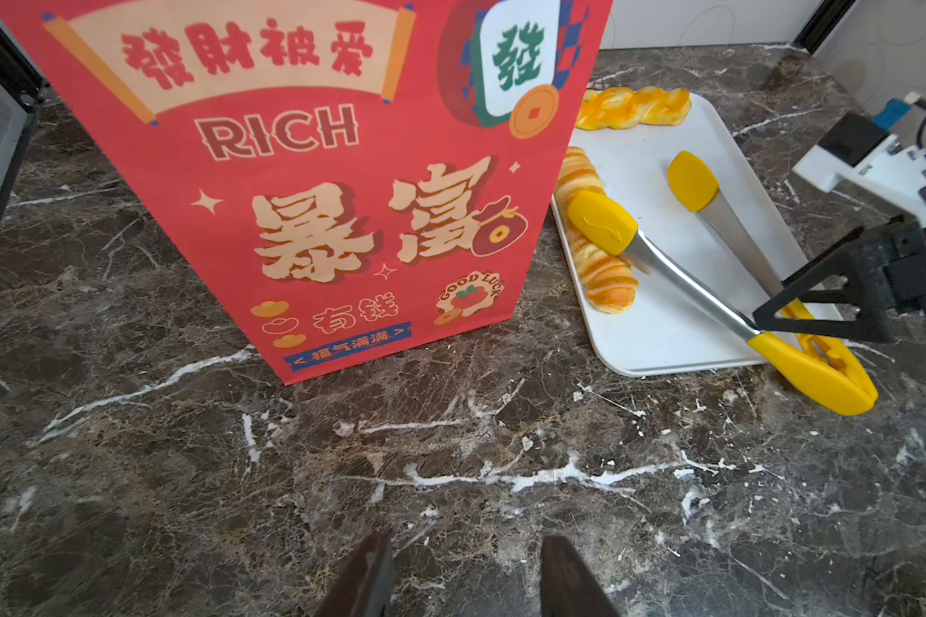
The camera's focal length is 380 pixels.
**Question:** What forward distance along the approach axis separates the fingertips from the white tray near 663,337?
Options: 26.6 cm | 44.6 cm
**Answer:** 26.6 cm

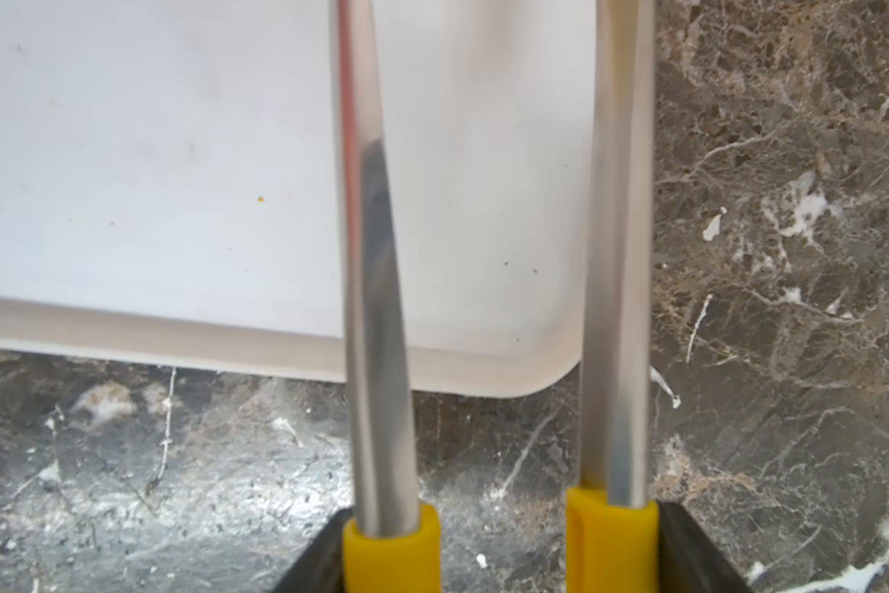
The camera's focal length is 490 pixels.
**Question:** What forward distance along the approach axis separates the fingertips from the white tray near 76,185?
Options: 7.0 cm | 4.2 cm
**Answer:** 7.0 cm

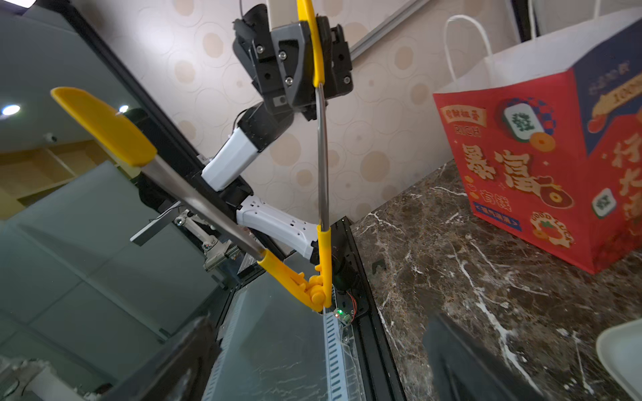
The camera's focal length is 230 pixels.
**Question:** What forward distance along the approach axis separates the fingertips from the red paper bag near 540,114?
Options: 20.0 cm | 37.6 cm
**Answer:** 20.0 cm

